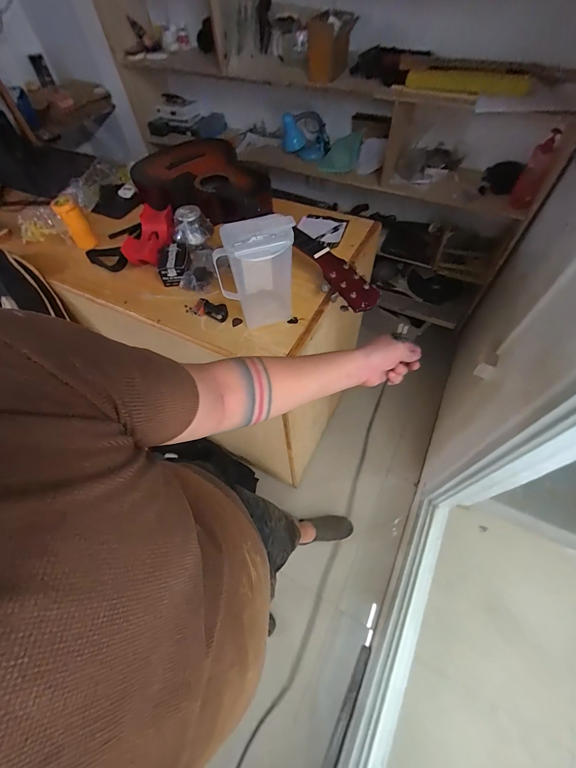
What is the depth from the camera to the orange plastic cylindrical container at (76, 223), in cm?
87.0
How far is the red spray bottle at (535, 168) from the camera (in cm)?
124.9
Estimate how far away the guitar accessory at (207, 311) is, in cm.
77.2
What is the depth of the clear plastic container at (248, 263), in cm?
67.9
